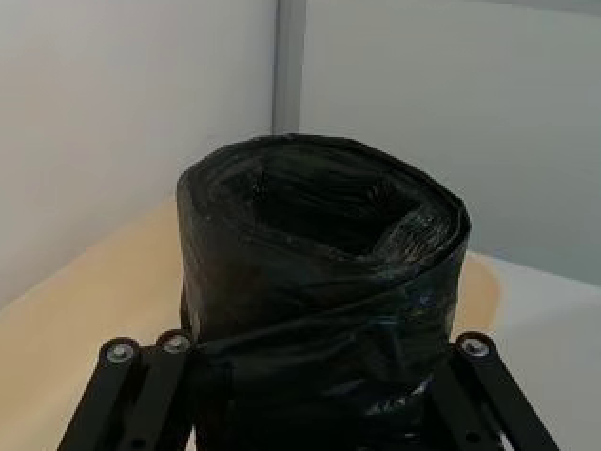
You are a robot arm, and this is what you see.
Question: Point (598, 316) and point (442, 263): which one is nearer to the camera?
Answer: point (442, 263)

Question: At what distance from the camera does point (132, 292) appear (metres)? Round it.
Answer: 0.55

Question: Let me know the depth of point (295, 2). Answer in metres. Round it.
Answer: 0.76

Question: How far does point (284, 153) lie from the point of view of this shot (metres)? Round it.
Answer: 0.15

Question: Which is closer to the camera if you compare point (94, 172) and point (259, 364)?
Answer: point (259, 364)

